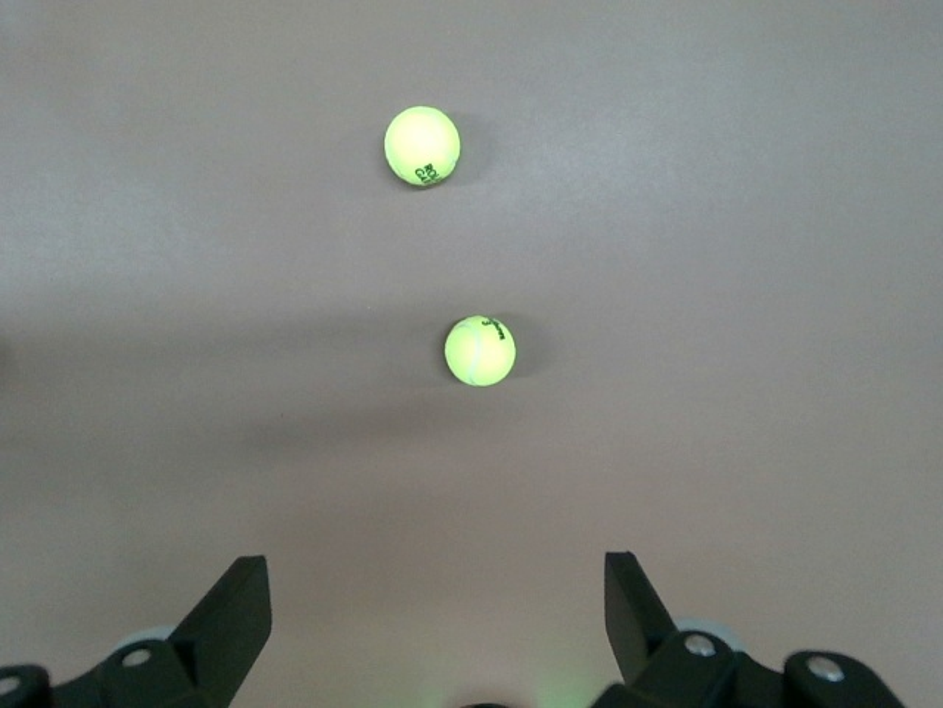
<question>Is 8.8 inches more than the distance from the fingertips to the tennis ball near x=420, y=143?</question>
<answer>no</answer>
